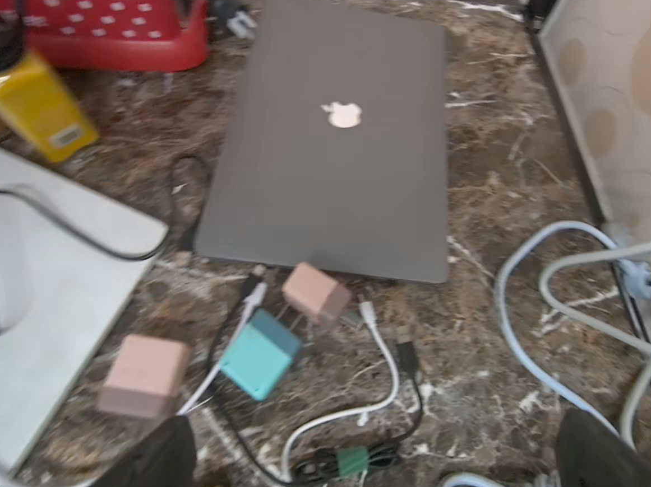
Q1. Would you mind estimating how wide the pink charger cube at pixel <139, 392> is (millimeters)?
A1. 45 mm

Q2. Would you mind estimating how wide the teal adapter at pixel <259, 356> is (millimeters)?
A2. 40 mm

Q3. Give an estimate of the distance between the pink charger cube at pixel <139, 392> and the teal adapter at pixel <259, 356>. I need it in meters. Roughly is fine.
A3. 0.08 m

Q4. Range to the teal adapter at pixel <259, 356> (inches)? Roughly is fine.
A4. 10 in

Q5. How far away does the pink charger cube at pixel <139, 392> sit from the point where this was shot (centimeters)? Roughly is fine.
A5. 24 cm

